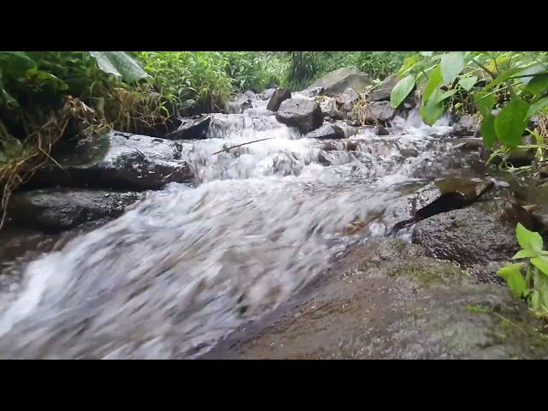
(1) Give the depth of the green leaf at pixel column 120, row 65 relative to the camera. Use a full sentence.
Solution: From where the picture was taken, the green leaf at pixel column 120, row 65 is about 184 cm away.
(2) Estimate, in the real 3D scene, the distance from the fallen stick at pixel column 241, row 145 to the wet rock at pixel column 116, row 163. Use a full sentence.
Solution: The distance from the fallen stick at pixel column 241, row 145 to the wet rock at pixel column 116, row 163 is 68 cm.
